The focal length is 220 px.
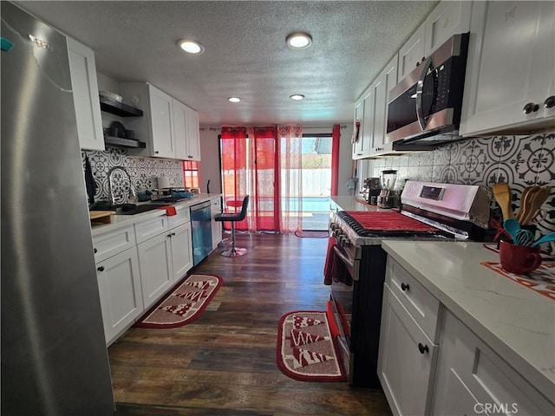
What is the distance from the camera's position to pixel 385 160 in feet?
9.40

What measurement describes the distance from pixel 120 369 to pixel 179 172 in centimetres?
282

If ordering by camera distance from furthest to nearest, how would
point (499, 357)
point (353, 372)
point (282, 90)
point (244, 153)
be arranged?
point (244, 153) > point (282, 90) > point (353, 372) > point (499, 357)

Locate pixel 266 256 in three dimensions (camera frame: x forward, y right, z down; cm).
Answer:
(345, -17, 75)

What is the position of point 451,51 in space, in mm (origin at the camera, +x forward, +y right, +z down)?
(1014, 786, -708)

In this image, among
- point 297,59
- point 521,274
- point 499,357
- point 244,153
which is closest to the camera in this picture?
point 499,357

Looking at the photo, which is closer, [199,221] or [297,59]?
[297,59]

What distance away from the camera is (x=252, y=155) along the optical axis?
14.8 ft

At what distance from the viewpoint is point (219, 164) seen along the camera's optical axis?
4797 millimetres

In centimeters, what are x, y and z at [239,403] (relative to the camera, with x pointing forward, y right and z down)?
(127, -21, 111)

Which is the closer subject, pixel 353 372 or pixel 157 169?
pixel 353 372

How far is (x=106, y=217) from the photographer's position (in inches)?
63.5

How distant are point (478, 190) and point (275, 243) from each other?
3.23 metres

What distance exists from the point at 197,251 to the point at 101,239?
1535 millimetres

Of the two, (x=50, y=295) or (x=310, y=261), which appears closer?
(x=50, y=295)

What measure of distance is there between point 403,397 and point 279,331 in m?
1.03

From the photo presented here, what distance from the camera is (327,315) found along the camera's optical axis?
1.99 m

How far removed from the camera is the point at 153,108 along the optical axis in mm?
2479

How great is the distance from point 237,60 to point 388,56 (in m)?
1.24

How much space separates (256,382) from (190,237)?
73.1 inches

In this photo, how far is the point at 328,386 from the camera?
1.38 meters

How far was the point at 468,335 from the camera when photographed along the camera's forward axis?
62 centimetres

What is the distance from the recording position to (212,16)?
53.4 inches
